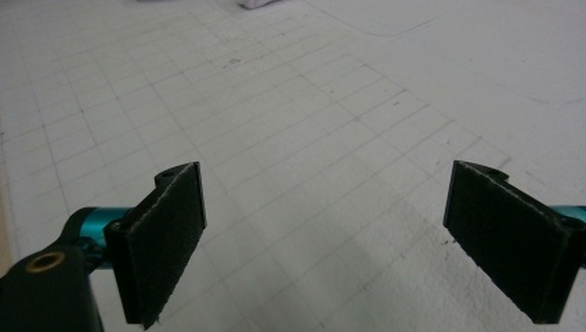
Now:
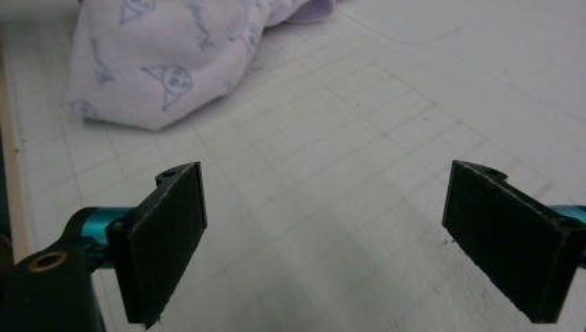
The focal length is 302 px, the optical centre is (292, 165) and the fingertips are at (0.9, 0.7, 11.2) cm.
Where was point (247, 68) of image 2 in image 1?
[224, 60]
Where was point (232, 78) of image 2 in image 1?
[210, 68]
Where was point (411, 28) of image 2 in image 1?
[383, 21]
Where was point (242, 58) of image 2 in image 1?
[218, 51]
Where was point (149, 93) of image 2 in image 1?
[128, 82]
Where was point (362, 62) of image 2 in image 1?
[337, 53]
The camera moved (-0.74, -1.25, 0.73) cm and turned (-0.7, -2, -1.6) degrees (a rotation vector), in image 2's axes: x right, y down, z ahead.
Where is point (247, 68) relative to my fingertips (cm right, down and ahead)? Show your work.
Match in image 1: (224, 60)
Lens distortion: small
Corrected for the turn = (224, 60) rotated by (0.7, 2, 1.6) degrees = (238, 55)
Shift in y = 55 - 68 = -13 px
Pixels from centre = 55 - 165 = -110 px
Depth = (focal length * move down - pixels from centre * move ahead) / shift = (302 * (-1.25) - (-110) * 0.73) / (-13) = (-377.5 - (-80.3)) / (-13) = -297.2 / (-13) = 22.9 cm
Right of the camera = (x - centre x) * depth / focal length = (247 - 292) * 22.9 / 302 = -3.4 cm
Down from the camera = (y - centre y) * depth / focal length = (68 - 165) * 22.9 / 302 = -7.4 cm
Offset = (right, down, depth) - fingertips = (-3.4, -7.4, 22.9) - (0.9, 0.7, 11.2) = (-4.3, -8.1, 11.7) cm
If I closed now, would that point be between the fingertips? no
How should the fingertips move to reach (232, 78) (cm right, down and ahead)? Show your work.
Match in image 1: (210, 68)
Lens distortion: small
Corrected for the turn = (210, 68) rotated by (0.7, 2, 1.6) degrees = (224, 63)
Shift in y = 63 - 78 = -15 px
Pixels from centre = 63 - 165 = -102 px
Depth = (focal length * move down - pixels from centre * move ahead) / shift = (302 * (-1.25) - (-102) * 0.73) / (-15) = (-377.5 - (-74.46)) / (-15) = -303.04 / (-15) = 20.2 cm
Right of the camera = (x - centre x) * depth / focal length = (232 - 292) * 20.2 / 302 = -4.0 cm
Down from the camera = (y - centre y) * depth / focal length = (78 - 165) * 20.2 / 302 = -5.8 cm
Offset = (right, down, depth) - fingertips = (-4.0, -5.8, 20.2) - (0.9, 0.7, 11.2) = (-4.9, -6.5, 9.0) cm
If I closed now, would that point be between the fingertips? no
